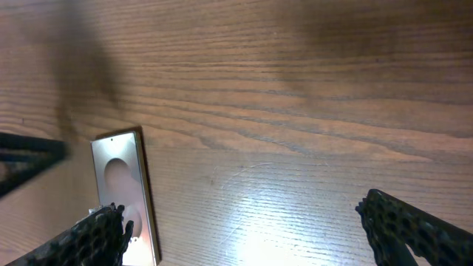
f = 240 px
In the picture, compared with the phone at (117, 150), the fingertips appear lower.
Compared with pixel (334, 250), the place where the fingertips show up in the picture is higher.
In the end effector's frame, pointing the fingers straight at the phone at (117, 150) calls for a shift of 14.5 cm to the left and 7.1 cm down.
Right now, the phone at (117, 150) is 24.6 cm from the gripper tips.
